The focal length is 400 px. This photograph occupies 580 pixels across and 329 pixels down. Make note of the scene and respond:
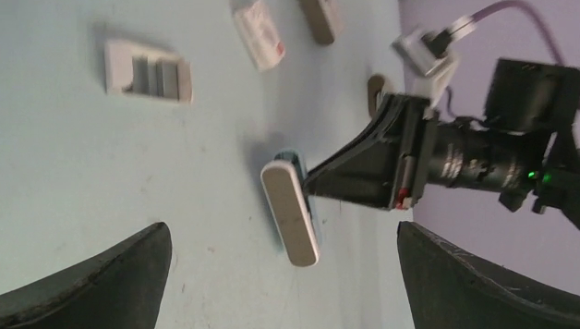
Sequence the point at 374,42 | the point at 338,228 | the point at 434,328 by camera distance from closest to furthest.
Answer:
the point at 434,328
the point at 338,228
the point at 374,42

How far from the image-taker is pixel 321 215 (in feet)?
1.50

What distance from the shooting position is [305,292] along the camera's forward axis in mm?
411

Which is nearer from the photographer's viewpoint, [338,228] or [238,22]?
[238,22]

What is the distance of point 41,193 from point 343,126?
386mm

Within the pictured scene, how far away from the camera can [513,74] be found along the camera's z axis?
332 millimetres

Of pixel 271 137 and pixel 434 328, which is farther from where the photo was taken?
pixel 271 137

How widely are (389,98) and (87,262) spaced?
1.032ft

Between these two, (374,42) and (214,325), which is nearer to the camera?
(214,325)

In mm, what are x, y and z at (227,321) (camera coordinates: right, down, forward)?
(-50, 125, 309)

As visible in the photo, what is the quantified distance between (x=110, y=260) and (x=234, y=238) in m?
0.23

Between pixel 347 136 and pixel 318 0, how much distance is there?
0.18 meters

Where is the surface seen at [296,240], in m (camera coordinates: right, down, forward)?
(0.006, 0.067, 0.348)

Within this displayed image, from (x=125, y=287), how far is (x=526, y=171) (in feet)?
1.14

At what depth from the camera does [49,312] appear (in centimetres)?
7.2

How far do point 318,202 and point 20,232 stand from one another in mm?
307

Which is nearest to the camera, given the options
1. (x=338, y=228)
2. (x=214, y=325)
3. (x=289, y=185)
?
(x=214, y=325)

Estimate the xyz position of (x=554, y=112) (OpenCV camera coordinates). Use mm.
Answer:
(216, -42, 325)

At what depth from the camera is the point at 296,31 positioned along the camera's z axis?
0.44 metres

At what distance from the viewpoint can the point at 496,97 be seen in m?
0.35

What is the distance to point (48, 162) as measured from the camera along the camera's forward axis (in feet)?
0.68

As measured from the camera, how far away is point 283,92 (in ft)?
1.34

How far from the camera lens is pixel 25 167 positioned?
7.77 inches
